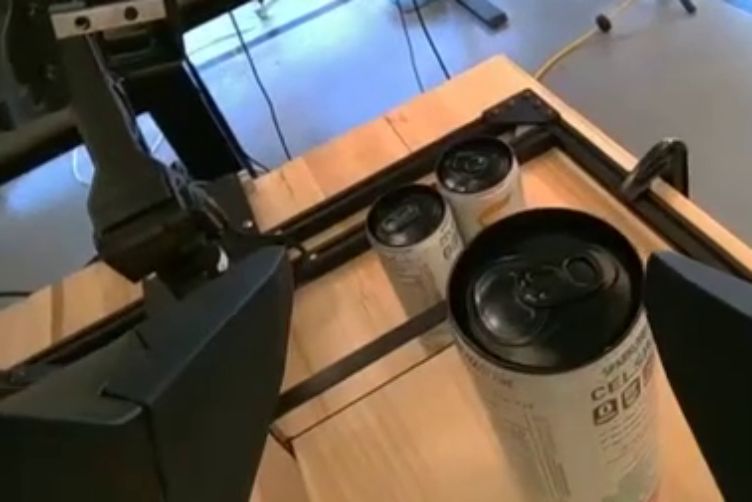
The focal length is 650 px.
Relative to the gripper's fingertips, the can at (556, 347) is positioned 0.023 m right, 0.046 m down and 0.041 m forward.
